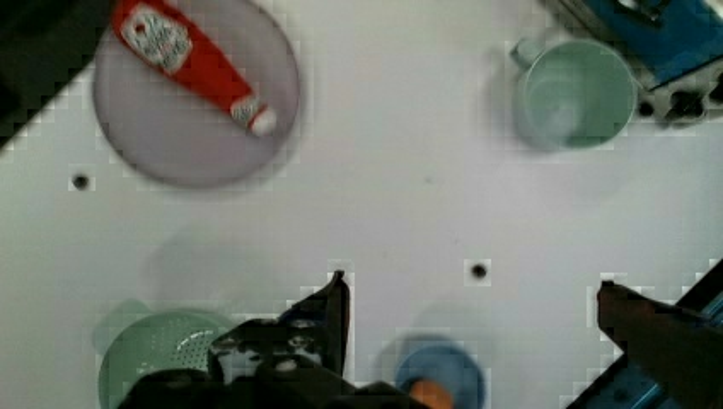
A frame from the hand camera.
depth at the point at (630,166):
61.6 centimetres
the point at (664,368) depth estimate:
13.6 centimetres
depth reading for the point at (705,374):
11.9 centimetres
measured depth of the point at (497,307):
62.1 centimetres
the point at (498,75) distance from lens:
60.8 centimetres
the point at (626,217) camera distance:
61.9 centimetres
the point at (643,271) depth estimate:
62.0 centimetres
